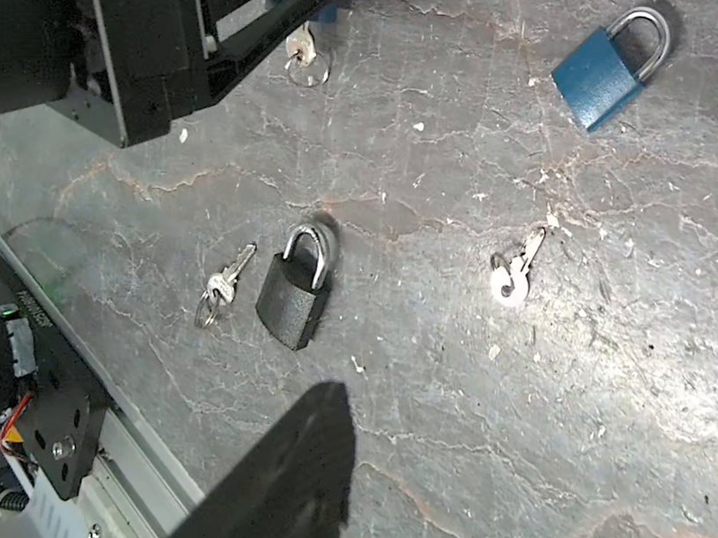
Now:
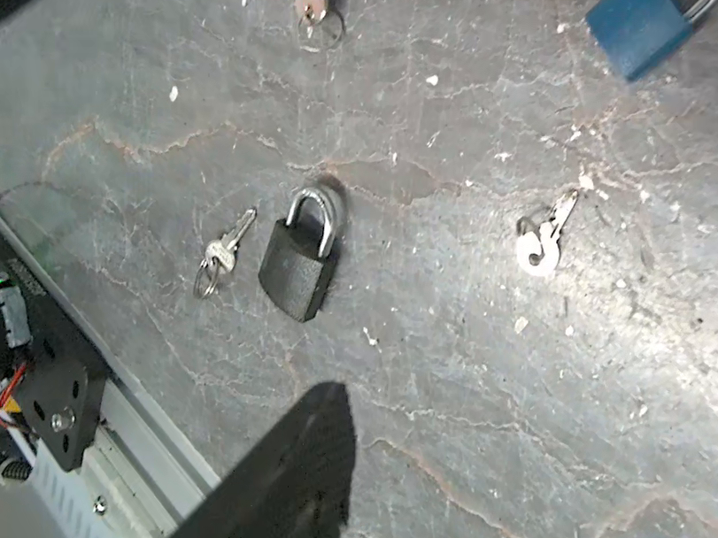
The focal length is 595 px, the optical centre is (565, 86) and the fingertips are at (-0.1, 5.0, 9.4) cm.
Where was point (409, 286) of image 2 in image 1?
[394, 316]
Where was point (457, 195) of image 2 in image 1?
[439, 231]
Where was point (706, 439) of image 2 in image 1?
[657, 457]
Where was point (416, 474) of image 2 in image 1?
[397, 496]
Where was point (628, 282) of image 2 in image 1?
[588, 312]
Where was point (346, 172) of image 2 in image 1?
[339, 210]
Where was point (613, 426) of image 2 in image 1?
[575, 447]
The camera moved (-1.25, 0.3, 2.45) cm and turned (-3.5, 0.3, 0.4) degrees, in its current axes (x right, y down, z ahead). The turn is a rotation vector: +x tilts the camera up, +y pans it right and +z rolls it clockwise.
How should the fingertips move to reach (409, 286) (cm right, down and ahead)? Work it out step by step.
Same point in image 1: (394, 316)
Lens distortion: small, but non-square pixels can throw off triangulation
Estimated depth ≈ 23.2 cm
Right of the camera ≈ -6.1 cm
Down from the camera ≈ 7.3 cm
From the fingertips = (right, down, depth) − fingertips = (-6.1, 7.3, 23.2) − (-0.1, 5.0, 9.4) = (-6.0, 2.3, 13.8) cm
If I closed now, would that point be between the fingertips? no
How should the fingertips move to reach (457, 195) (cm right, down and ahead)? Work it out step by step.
Same point in image 1: (439, 231)
Lens distortion: small
Corrected for the turn = (439, 231) rotated by (3.5, -0.3, -0.4) degrees = (438, 194)
Parallax in x = 438 − 457 = -19 px
Pixels from centre = 438 − 565 = -127 px
Depth = (focal length × move right − pixels from centre × move ahead) / parallax = (595 × (-1.25) − (-127) × 2.45) / (-19) = (-743.75 − (-311.15)) / (-19) = -432.6 / (-19) = 22.8 cm
Right of the camera ≈ -4.1 cm
Down from the camera ≈ 3.9 cm
From the fingertips = (right, down, depth) − fingertips = (-4.1, 3.9, 22.8) − (-0.1, 5.0, 9.4) = (-4.0, -1.1, 13.4) cm
If I closed now, would that point be between the fingertips? no
